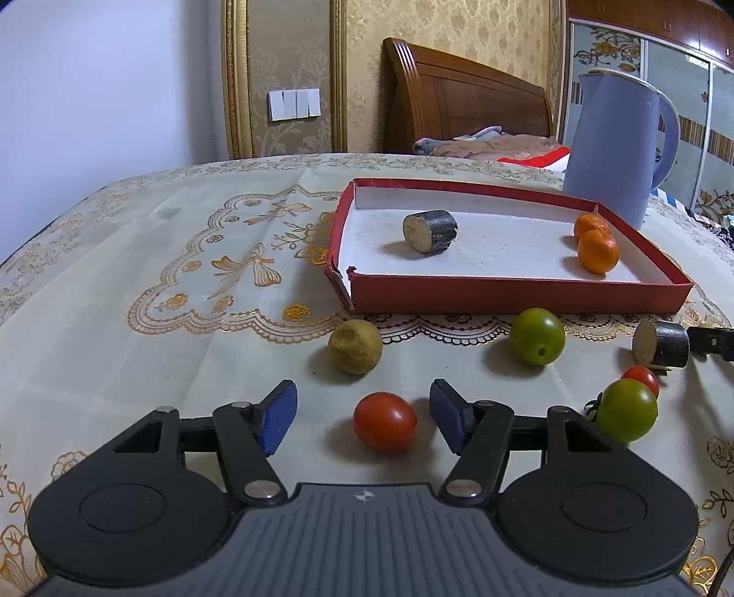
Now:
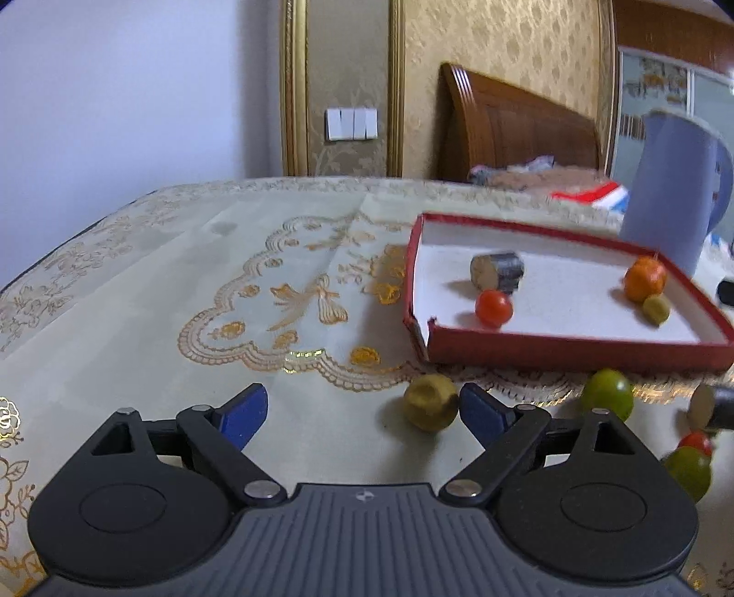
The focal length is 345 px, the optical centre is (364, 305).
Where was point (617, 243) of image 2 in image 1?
[556, 197]
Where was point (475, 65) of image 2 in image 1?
[419, 40]
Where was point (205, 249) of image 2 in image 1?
[152, 233]
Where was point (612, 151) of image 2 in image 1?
[563, 118]
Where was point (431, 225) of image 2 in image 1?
[364, 190]
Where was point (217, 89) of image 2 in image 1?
[161, 80]
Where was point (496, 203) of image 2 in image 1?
[435, 168]
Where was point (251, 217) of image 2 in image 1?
[195, 200]
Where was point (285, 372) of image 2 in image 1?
[222, 332]
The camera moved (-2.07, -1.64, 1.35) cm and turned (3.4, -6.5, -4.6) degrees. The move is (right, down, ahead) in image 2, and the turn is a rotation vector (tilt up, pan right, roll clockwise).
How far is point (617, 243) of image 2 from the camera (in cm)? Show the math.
In image 1: (556, 197)
Lens distortion: too large to triangulate
Depth ≈ 32.5 cm
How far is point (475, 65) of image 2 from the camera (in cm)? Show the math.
In image 1: (419, 40)
Lens distortion: too large to triangulate
Depth ≈ 113.4 cm
